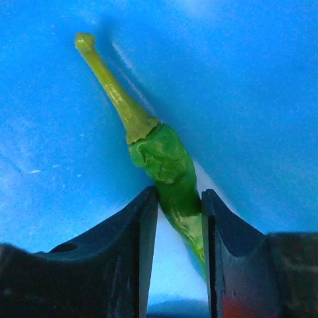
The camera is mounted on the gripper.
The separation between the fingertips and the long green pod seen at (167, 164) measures 0.023m.
